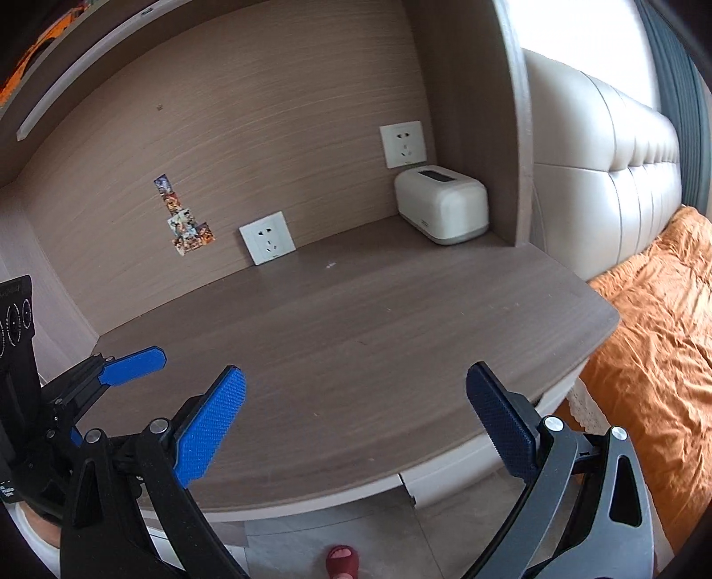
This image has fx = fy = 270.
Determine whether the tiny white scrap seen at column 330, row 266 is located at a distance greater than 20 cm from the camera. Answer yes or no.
Yes.
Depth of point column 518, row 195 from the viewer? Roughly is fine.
It's roughly 33 cm from the lens.
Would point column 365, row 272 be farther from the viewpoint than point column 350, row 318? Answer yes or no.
Yes.
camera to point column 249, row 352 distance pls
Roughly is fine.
Point column 249, row 352 sits about 33 cm away.
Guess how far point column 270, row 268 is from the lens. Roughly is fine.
Looks like 49 cm.
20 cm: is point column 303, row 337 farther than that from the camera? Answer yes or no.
Yes.
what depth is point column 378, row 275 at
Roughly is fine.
Depth: 40 cm.
